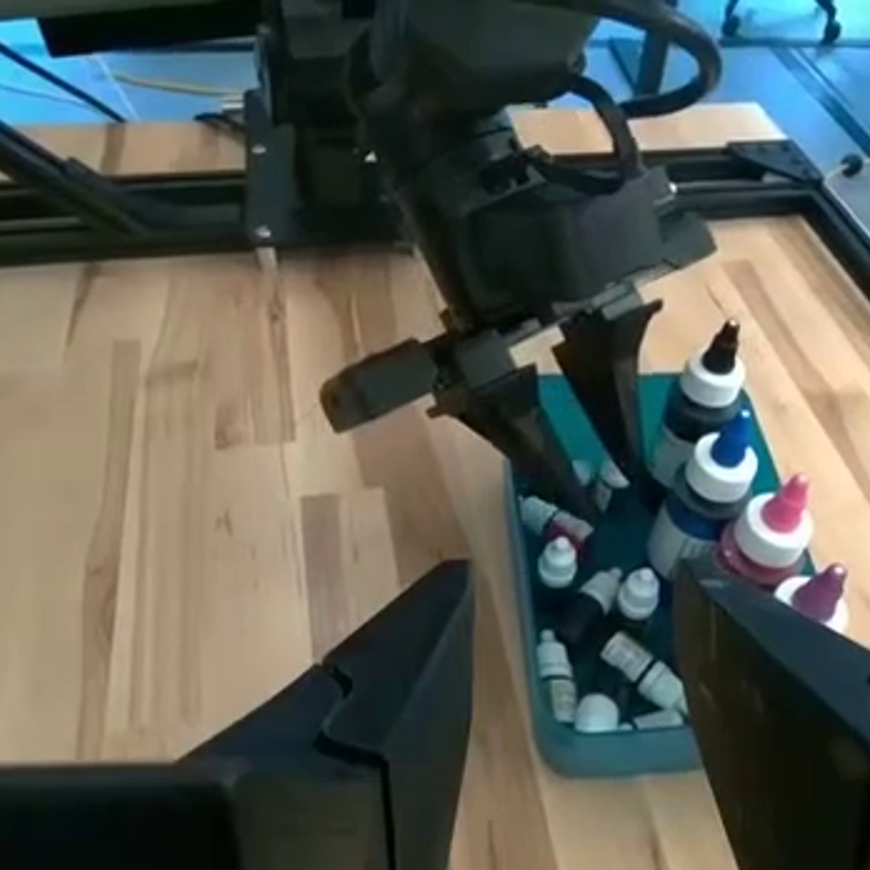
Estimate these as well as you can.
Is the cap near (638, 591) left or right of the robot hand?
Right

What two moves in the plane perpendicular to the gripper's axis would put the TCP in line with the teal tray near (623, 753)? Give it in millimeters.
Right: 35 mm, down: 173 mm

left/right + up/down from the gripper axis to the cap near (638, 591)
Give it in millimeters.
Right: 46 mm, down: 127 mm

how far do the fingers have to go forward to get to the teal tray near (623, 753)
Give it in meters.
0.167 m

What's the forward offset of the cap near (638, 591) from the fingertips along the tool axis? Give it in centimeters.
21.7 cm

